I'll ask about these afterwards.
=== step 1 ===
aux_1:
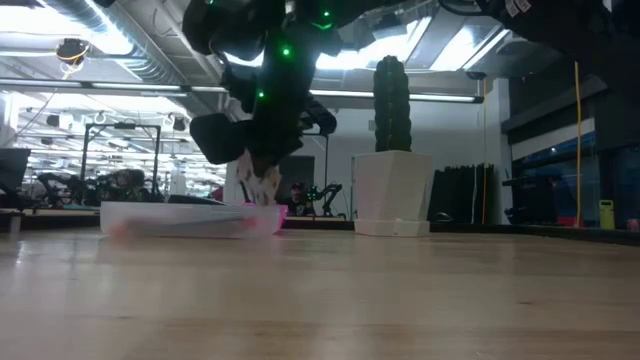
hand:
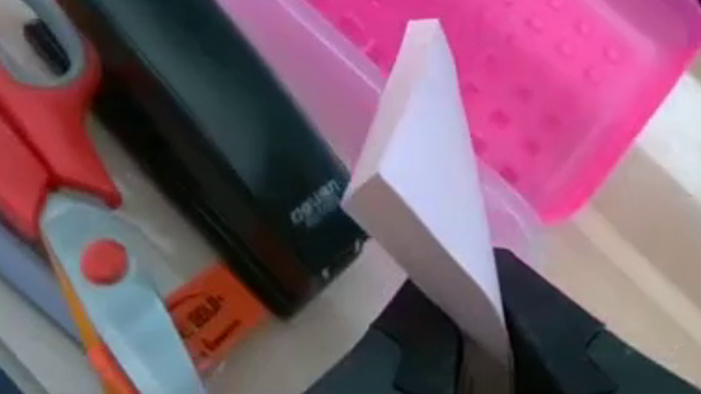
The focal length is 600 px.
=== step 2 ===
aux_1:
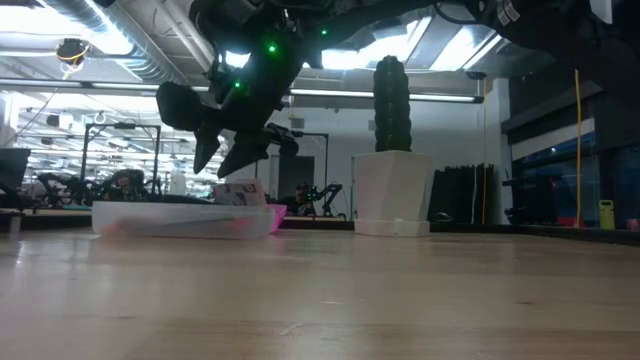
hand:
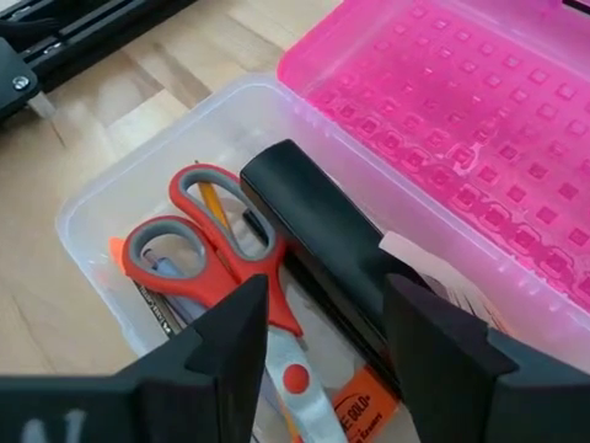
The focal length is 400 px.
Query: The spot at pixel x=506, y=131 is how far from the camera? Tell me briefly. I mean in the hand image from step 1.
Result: The depth of the spot at pixel x=506, y=131 is 23.5 cm.
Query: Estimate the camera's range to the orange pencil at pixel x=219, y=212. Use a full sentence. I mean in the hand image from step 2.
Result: The z-distance from the camera to the orange pencil at pixel x=219, y=212 is 19.5 cm.
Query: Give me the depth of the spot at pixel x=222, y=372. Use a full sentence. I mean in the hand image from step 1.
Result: The distance between the lens and the spot at pixel x=222, y=372 is 17.2 cm.
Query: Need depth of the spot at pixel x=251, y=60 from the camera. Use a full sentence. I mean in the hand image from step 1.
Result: Seen from the camera, the spot at pixel x=251, y=60 lies at a depth of 16.3 cm.
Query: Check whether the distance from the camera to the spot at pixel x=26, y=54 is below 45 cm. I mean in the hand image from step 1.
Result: yes
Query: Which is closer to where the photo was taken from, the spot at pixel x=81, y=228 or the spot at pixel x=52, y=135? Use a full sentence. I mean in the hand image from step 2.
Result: Comparing the spot at pixel x=81, y=228 with the spot at pixel x=52, y=135, the nearer to the camera is the spot at pixel x=81, y=228.
